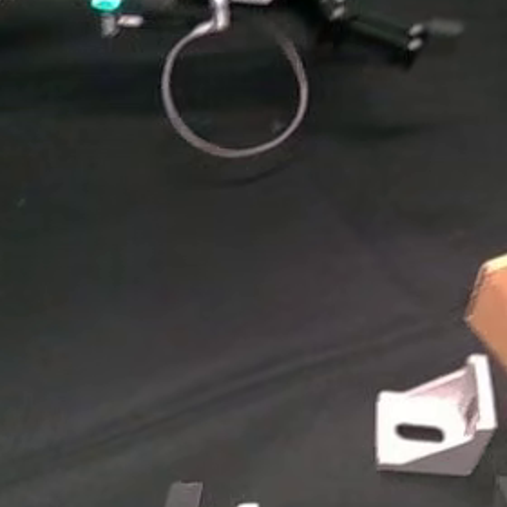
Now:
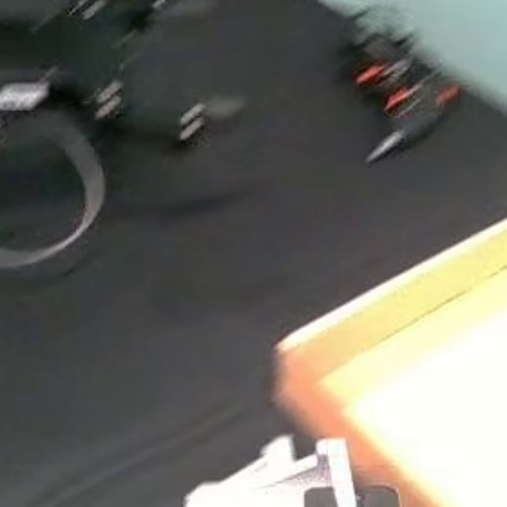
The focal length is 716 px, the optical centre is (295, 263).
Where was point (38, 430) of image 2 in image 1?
[240, 313]
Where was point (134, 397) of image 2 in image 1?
[329, 298]
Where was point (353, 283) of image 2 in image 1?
out of view
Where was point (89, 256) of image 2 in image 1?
[288, 163]
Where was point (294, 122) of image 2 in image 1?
[490, 63]
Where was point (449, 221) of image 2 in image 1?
out of view
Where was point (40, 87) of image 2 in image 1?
out of view
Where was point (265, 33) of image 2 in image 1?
out of view
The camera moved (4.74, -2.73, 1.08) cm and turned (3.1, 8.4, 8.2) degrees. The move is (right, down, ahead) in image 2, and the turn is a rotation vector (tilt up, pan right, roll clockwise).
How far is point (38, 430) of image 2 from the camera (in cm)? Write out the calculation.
Match in image 1: (240, 313)
Lens distortion: small
With the camera's turn undone = (240, 313) rotated by (-3.1, -8.4, -8.2) degrees = (143, 369)
Disparity in x = 143 - 38 = 105 px
Pixels from centre = 143 - 295 = -152 px
Depth = (focal length · move right - pixels from centre · move ahead) / disparity = (716 · 4.74 - (-152) · 1.08) / 105 = (3393.84 - (-164.16)) / 105 = 3558 / 105 = 33.9 cm
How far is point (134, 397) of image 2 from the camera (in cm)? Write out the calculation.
Match in image 1: (329, 298)
Lens distortion: small
With the camera's turn undone = (329, 298) rotated by (-3.1, -8.4, -8.2) degrees = (232, 339)
Disparity in x = 232 - 134 = 98 px
Pixels from centre = 232 - 295 = -63 px
Depth = (focal length · move right - pixels from centre · move ahead) / disparity = (716 · 4.74 - (-63) · 1.08) / 98 = (3393.84 - (-68.04)) / 98 = 3461.88 / 98 = 35.3 cm
